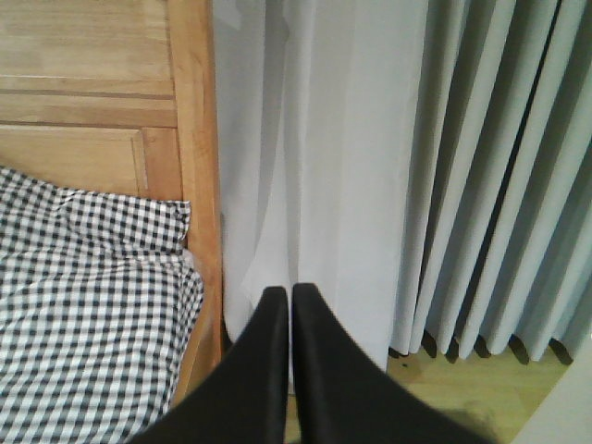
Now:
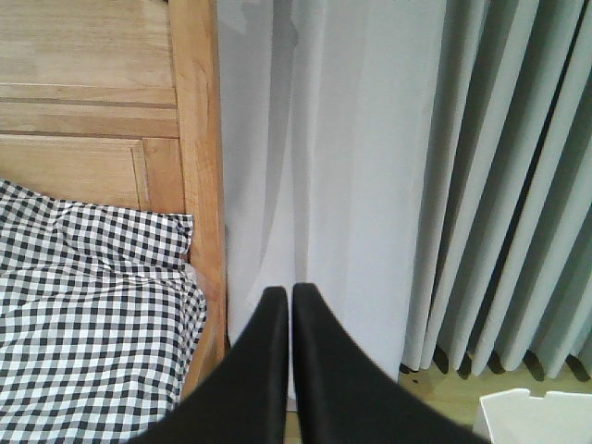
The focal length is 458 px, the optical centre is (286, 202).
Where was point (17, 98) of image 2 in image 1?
[21, 90]
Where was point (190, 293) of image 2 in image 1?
[187, 276]
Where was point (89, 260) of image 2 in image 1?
[91, 244]
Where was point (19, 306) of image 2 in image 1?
[27, 285]
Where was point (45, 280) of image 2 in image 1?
[50, 262]
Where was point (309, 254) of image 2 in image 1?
[301, 240]
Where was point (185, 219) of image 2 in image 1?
[182, 206]
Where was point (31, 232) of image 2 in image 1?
[36, 218]
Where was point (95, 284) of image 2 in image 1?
[98, 266]
